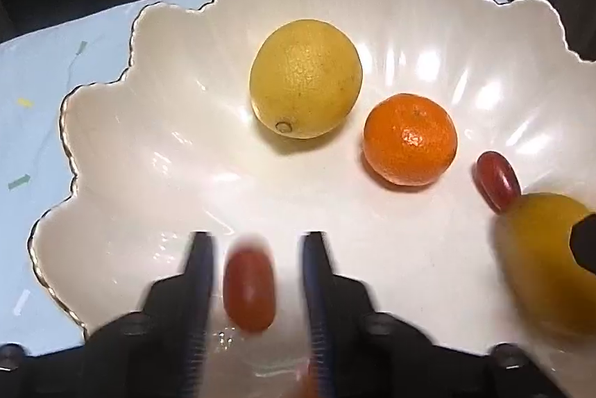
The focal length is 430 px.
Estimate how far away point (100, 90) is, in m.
0.169
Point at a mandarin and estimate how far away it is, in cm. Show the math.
Pixel: (409, 139)
Edges: (397, 187), (421, 96)
Size in pixels = sqrt((421 - 397)^2 + (187 - 96)^2) = 94 px
Real size ≈ 4.3 cm
Depth = focal length * real size / size in pixels = 430 * 4.3 / 94 = 19.7 cm
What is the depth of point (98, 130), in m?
0.164
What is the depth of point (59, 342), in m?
0.160
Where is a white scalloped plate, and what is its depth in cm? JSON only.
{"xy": [137, 151], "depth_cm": 17.7}
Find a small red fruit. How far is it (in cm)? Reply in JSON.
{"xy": [249, 289], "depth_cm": 10.6}
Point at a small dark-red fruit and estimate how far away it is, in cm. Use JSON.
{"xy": [497, 179], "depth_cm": 18.3}
